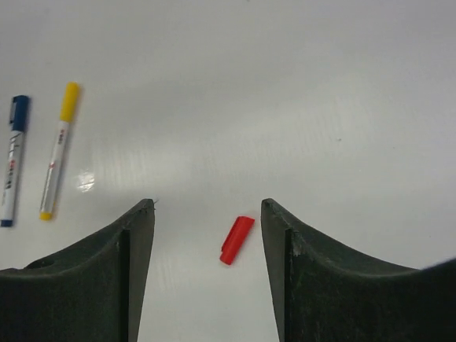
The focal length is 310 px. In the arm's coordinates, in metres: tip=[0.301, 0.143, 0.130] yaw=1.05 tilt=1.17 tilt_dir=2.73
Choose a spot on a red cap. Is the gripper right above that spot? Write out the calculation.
Red cap: at (241, 227)
Where the gripper would land: (242, 226)
Error right in the image ≈ 0.000 m
Error up in the image ≈ -0.001 m
Image right, in the arm's axes = (cos(yaw), sin(yaw)) = (cos(1.05), sin(1.05)) = (0.498, 0.867)
Image up, in the arm's axes = (-sin(yaw), cos(yaw)) = (-0.867, 0.498)
Move = error right × image right + error up × image up = 0.000 × (0.498, 0.867) + (-0.001) × (-0.867, 0.498) = (0.001, 0.000) m
New position = tip + move = (0.301, 0.143) + (0.001, 0.000) = (0.302, 0.143) m
Distance to move = √(0.001² + 0.000²) = 0.001 m
Lined up (within 0.02 m)? 0.001 < 0.02, so yes
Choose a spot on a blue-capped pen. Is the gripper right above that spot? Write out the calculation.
Blue-capped pen: at (20, 108)
Where the gripper would land: (242, 226)
Error right in the image ≈ -0.233 m
Error up in the image ≈ 0.129 m
Image right, in the arm's axes = (cos(yaw), sin(yaw)) = (cos(1.05), sin(1.05)) = (0.498, 0.867)
Image up, in the arm's axes = (-sin(yaw), cos(yaw)) = (-0.867, 0.498)
Move = error right × image right + error up × image up = -0.233 × (0.498, 0.867) + 0.129 × (-0.867, 0.498) = (-0.228, -0.138) m
New position = tip + move = (0.301, 0.143) + (-0.228, -0.138) = (0.073, 0.005) m
Distance to move = √((-0.228)² + (-0.138)²) = 0.267 m
Lined up (within 0.02 m)? 0.267 ≥ 0.02, so no
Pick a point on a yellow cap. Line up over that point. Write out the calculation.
Yellow cap: at (72, 92)
Where the gripper would land: (242, 226)
Error right in the image ≈ -0.170 m
Error up in the image ≈ 0.139 m
Image right, in the arm's axes = (cos(yaw), sin(yaw)) = (cos(1.05), sin(1.05)) = (0.498, 0.867)
Image up, in the arm's axes = (-sin(yaw), cos(yaw)) = (-0.867, 0.498)
Move = error right × image right + error up × image up = -0.170 × (0.498, 0.867) + 0.139 × (-0.867, 0.498) = (-0.205, -0.078) m
New position = tip + move = (0.301, 0.143) + (-0.205, -0.078) = (0.096, 0.065) m
Distance to move = √((-0.205)² + (-0.078)²) = 0.219 m
Lined up to begin with (within 0.02 m)? 0.219 ≥ 0.02, so no
